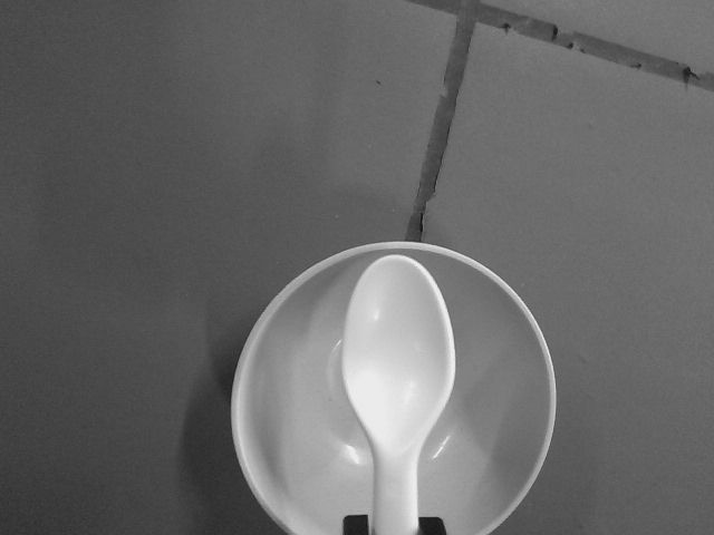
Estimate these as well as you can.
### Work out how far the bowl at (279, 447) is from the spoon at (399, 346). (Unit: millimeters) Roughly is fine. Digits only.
89

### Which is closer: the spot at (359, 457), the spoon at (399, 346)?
spoon at (399, 346)

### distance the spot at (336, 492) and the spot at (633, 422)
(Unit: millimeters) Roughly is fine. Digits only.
169

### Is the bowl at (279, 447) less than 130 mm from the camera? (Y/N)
N

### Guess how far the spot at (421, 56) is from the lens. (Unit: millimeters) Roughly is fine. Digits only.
266

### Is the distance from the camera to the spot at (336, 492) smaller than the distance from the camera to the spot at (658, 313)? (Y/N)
Y

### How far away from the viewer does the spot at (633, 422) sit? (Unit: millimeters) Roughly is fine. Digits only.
286

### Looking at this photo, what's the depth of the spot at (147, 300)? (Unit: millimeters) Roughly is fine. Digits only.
255

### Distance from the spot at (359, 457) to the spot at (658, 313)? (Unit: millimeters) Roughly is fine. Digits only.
181

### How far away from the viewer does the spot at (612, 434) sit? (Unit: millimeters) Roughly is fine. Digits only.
285

